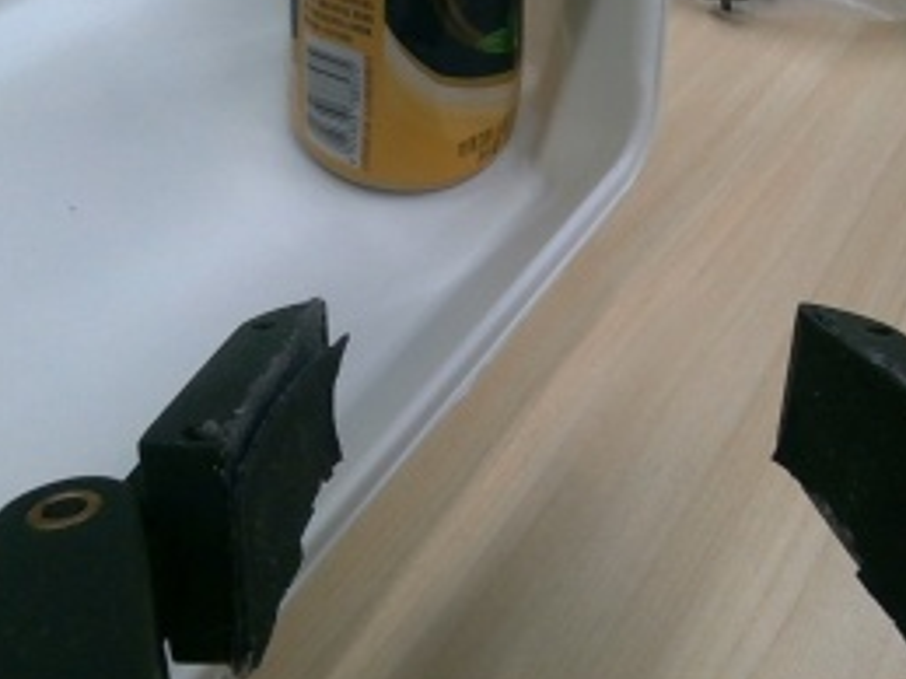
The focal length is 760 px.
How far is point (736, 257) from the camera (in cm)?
19.6
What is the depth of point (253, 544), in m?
0.072
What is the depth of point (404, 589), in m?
0.145
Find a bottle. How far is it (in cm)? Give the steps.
Pixel: (407, 36)
Endpoints: (292, 40), (522, 40)
Size in pixels = 522 − 292 = 230 px
Physical size ≈ 5.1 cm
Distance = focal length × physical size ÷ size in pixels = 760 × 5.1 ÷ 230 = 16.9 cm
